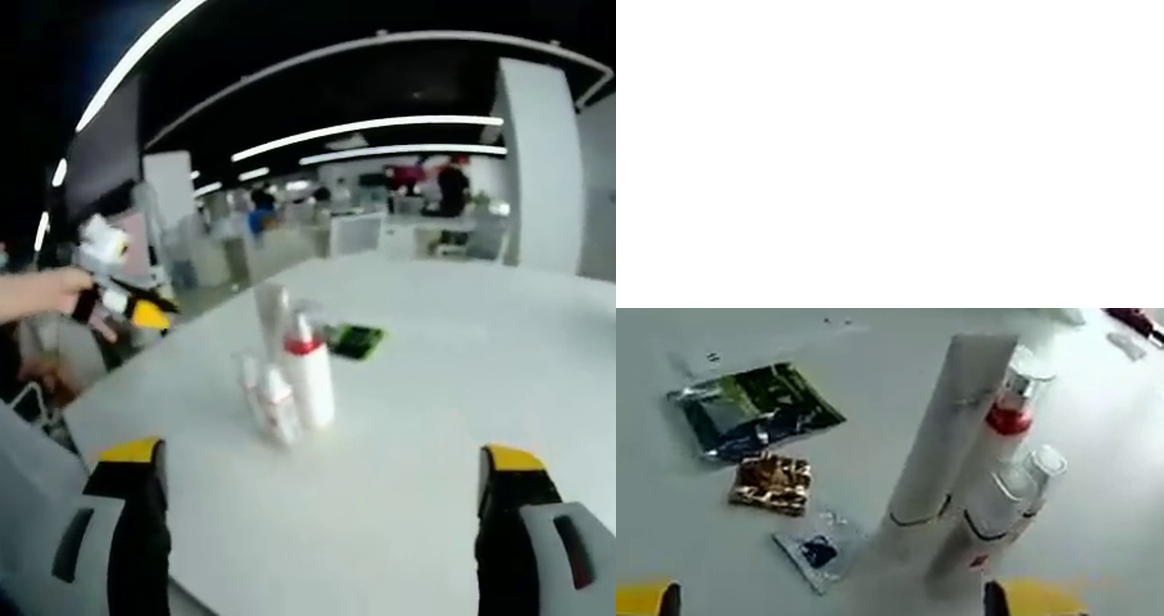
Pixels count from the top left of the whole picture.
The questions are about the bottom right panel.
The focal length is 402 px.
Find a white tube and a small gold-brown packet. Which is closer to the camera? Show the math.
White tube: pixel (950, 425), depth ≈ 23.2 cm
Small gold-brown packet: pixel (769, 485), depth ≈ 33.2 cm
Comparison: 23.2 < 33.2
Closer to the camera: white tube
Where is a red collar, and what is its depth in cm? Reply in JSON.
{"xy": [1005, 415], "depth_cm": 25.3}
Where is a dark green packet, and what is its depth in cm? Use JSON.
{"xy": [753, 405], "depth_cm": 41.1}
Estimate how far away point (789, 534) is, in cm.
29.8
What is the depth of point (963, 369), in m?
0.209
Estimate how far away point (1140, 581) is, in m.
0.299
